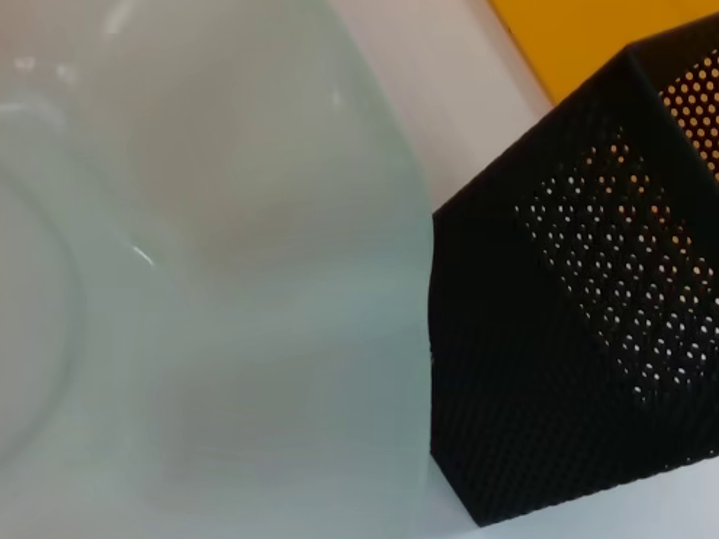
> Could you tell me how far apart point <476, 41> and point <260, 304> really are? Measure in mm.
156 millimetres
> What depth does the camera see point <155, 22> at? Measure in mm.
219 millimetres
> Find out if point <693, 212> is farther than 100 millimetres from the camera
yes
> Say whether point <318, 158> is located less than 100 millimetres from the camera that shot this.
no
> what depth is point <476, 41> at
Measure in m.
0.319 metres
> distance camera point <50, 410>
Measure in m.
0.192 metres
